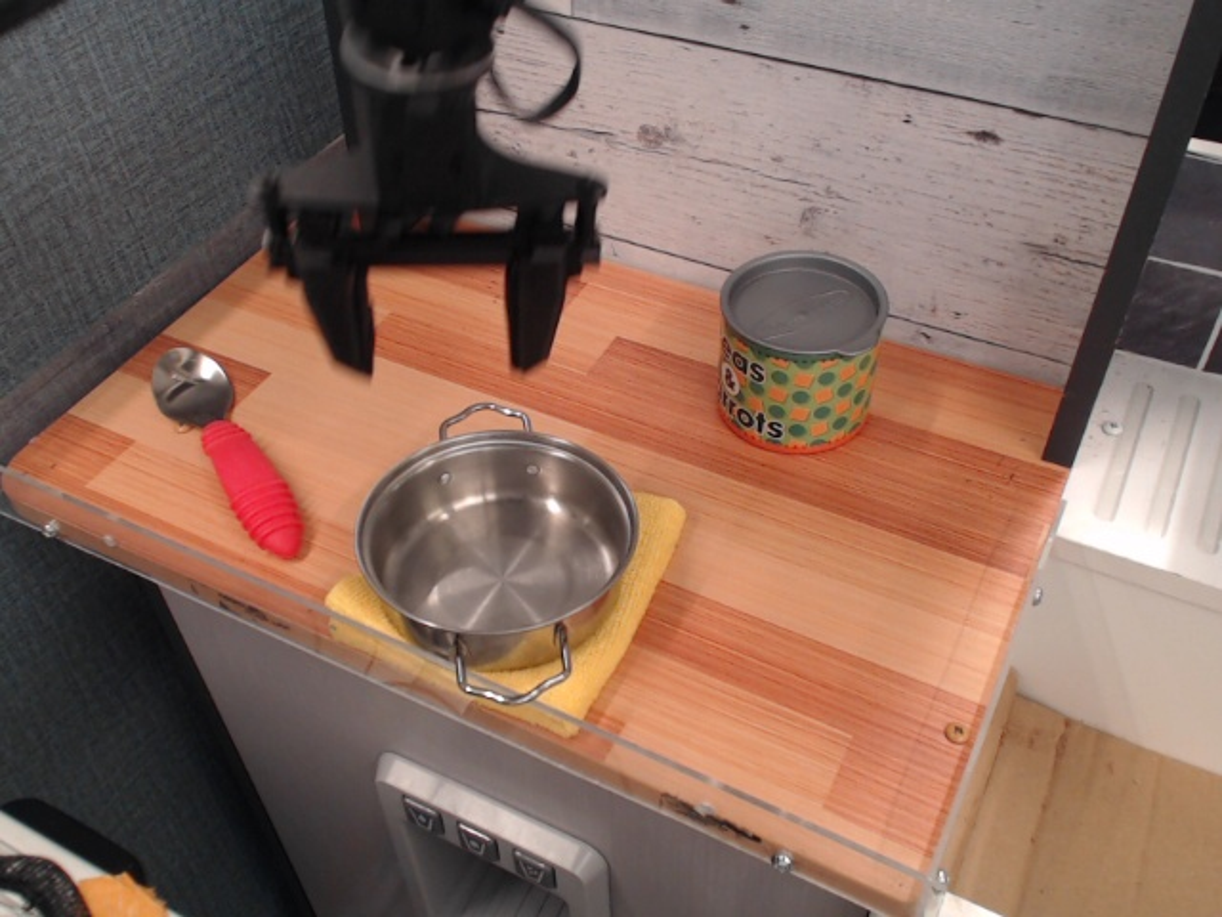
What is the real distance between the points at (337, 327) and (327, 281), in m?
0.018
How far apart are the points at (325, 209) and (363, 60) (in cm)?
4.9
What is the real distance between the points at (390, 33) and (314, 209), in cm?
5.9
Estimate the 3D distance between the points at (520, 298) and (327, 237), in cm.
6.0
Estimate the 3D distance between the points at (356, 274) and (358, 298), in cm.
1.6
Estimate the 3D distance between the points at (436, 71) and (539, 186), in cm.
5.5
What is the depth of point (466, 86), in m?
0.300
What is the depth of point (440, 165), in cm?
32.2
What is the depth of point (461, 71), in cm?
29.7
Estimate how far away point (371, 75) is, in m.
0.295
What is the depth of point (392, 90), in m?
0.296
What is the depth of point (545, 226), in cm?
34.8
